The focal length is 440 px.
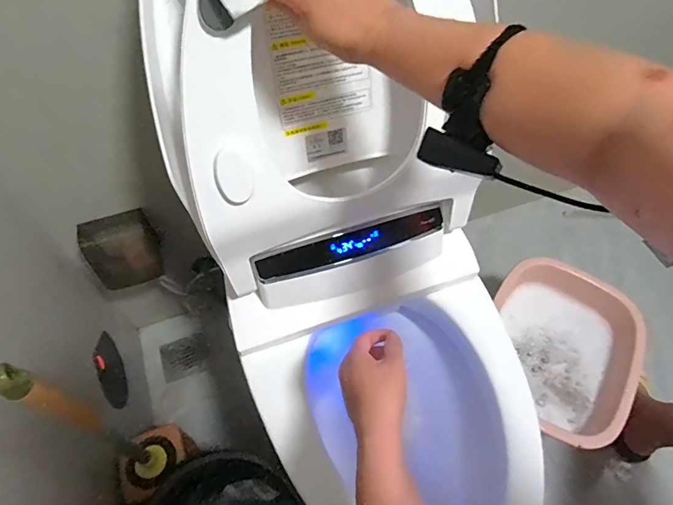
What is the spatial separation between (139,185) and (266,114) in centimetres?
27.9

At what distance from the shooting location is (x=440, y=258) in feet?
2.368

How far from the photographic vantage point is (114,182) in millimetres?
680

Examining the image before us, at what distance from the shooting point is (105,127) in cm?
62.1

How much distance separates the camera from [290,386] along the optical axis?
64.6 centimetres

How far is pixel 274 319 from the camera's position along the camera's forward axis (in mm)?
667

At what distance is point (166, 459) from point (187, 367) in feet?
1.224

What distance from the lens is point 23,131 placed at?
0.554 m

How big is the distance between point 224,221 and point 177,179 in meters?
0.071

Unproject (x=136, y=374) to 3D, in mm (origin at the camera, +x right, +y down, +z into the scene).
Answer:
(-449, 273, 975)

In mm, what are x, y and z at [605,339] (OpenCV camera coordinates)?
(549, 177, 902)

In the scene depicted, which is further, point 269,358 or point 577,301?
point 577,301

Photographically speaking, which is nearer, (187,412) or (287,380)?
(287,380)

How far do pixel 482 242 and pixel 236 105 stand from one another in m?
0.854

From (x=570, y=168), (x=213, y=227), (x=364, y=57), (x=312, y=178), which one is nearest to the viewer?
(x=570, y=168)

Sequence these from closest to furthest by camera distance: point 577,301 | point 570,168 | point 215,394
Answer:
point 570,168 < point 577,301 < point 215,394

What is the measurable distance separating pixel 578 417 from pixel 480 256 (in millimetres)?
446

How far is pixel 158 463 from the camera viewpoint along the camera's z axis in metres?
0.691

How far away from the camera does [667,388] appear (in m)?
0.953

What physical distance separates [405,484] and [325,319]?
0.329 metres

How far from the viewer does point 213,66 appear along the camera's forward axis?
1.450ft

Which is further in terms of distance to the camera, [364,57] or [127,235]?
[127,235]

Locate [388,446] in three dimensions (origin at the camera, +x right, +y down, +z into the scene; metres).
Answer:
(0.049, 0.180, 0.408)
